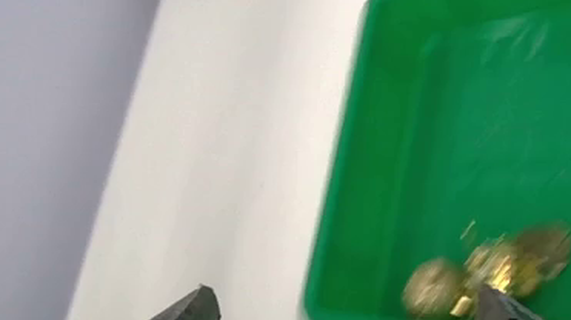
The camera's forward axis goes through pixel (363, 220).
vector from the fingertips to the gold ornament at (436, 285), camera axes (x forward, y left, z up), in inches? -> 8.3, -1.9, -0.7
